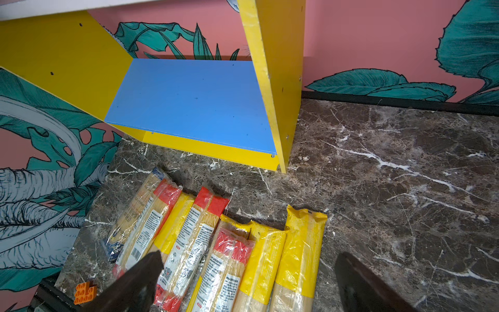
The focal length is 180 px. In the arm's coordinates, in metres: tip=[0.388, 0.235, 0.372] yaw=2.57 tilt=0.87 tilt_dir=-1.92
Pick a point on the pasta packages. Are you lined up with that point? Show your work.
Pasta packages: at (205, 243)
Spot straight below the gripper: (284, 240)
Offset right in the image ≈ -0.195 m
Offset up in the image ≈ -0.009 m
Image right, in the arm's axes = (cos(yaw), sin(yaw)) = (cos(2.57), sin(2.57)) = (-0.841, 0.541)
Image up, in the arm's axes = (-sin(yaw), cos(yaw)) = (-0.541, -0.841)
Move = offset right × image right + offset up × image up = -0.195 × (-0.841, 0.541) + (-0.009) × (-0.541, -0.841) = (0.169, -0.098) m
Target = tip + move = (0.388, 0.235) + (0.169, -0.098) = (0.557, 0.137) m
Length of the move = √(0.169² + (-0.098)²) = 0.195 m
Lined up (within 0.02 m)? 0.195 ≥ 0.02, so no
